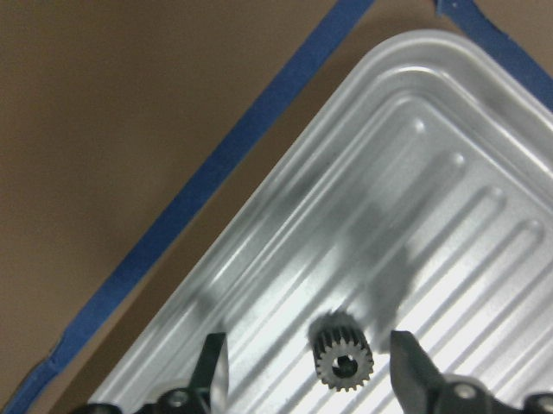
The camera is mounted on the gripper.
The 3D distance between point x=62, y=264 and point x=263, y=213 comes to 79 mm.
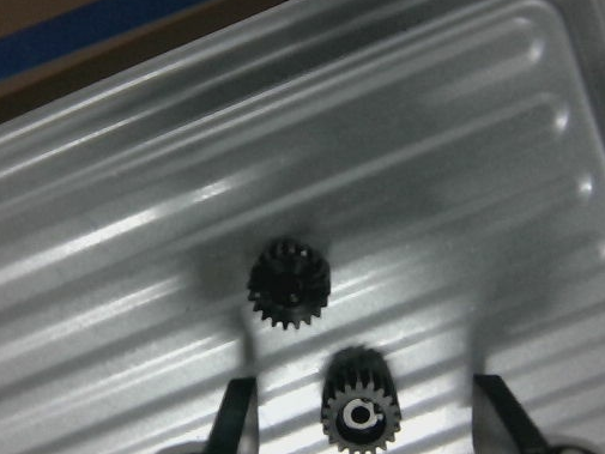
The 3D distance between point x=86, y=223 and point x=464, y=185 comes to 102 mm.
